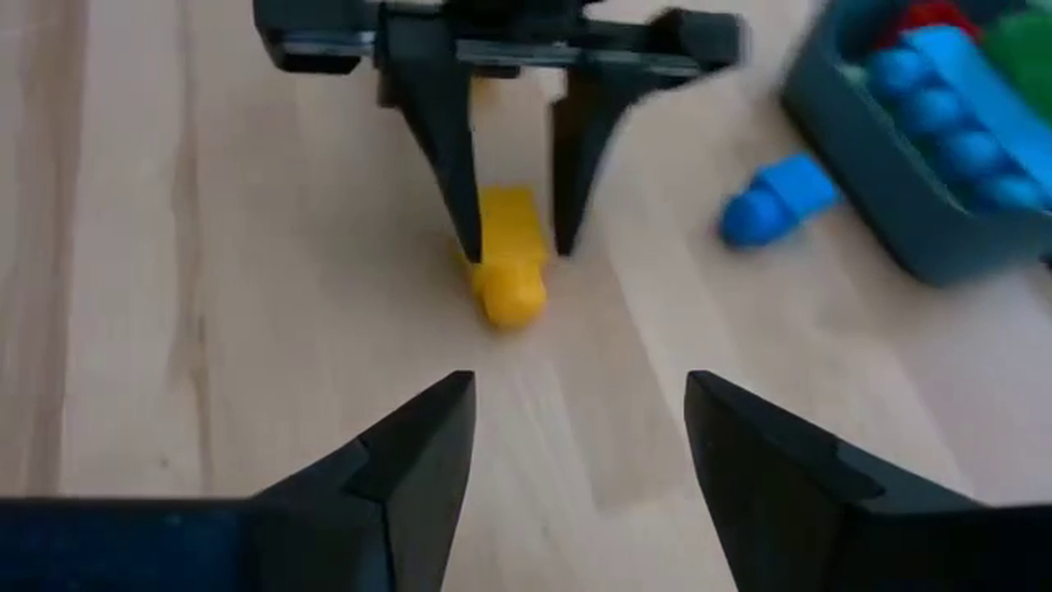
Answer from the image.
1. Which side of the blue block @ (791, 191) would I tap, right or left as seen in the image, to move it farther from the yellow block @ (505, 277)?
left
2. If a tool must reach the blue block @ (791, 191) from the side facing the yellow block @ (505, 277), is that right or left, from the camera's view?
left
